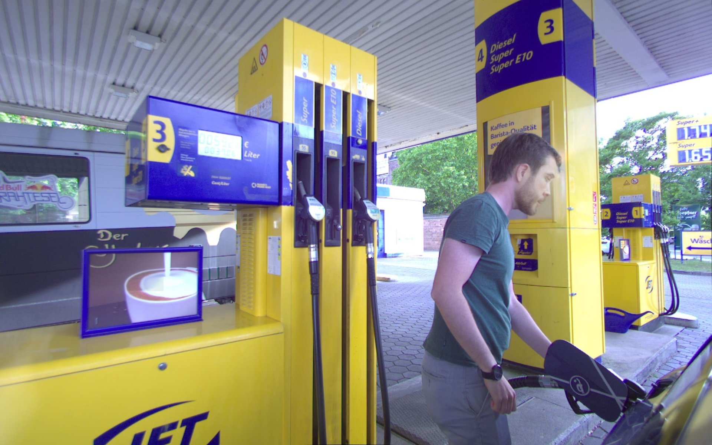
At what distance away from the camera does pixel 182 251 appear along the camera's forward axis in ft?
16.2

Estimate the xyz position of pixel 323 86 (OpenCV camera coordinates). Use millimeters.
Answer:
(-107, -486, 1412)

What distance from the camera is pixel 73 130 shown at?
14.5 ft

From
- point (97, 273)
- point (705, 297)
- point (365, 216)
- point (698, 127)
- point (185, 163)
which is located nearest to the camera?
point (185, 163)

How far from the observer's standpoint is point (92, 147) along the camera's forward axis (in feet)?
14.6

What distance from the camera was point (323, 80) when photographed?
1.42 meters

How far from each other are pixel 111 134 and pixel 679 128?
70.8 ft

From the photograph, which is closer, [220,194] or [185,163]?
[185,163]

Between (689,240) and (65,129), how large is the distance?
24.9 meters

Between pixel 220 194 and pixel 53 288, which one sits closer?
pixel 220 194

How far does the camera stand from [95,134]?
4.55 m

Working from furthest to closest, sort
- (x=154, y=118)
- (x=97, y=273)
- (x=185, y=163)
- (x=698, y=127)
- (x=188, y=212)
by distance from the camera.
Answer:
(x=698, y=127)
(x=188, y=212)
(x=97, y=273)
(x=154, y=118)
(x=185, y=163)

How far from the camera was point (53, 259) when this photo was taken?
4.12 meters

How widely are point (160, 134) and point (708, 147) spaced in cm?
2209

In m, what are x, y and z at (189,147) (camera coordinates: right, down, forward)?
(-0.53, -0.23, 1.21)

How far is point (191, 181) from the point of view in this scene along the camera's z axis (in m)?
1.20

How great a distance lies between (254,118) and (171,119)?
1.02 feet

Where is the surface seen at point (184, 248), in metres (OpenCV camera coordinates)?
(-2.26, 0.40, 4.99)

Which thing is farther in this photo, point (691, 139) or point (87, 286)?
point (691, 139)

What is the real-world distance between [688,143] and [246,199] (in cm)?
2165

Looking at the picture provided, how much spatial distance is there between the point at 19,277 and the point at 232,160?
13.8 ft

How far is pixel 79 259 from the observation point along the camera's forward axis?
14.1ft

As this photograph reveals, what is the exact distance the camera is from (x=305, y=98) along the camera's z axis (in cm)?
174
